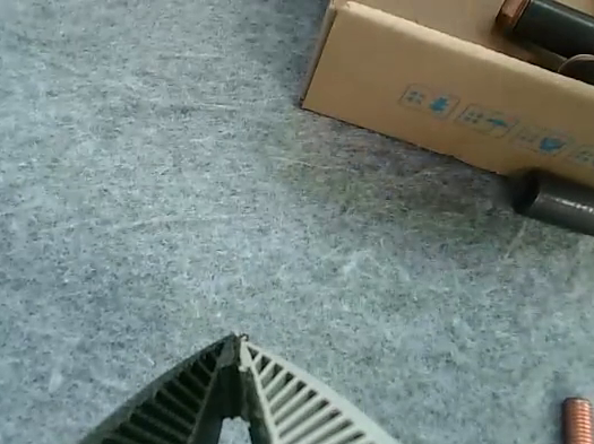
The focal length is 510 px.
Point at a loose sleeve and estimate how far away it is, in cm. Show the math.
Position in the image: (567, 203)
Opposite edges: (555, 225), (570, 180)
Apparent span = √((570 − 555)² + (225 − 180)²) = 47 px
Real span ≈ 1.7 cm
Distance = focal length × real span ÷ apparent span = 510 × 1.7 ÷ 47 = 18.4 cm
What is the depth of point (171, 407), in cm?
10.4
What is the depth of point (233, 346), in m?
0.13
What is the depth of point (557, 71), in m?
0.23
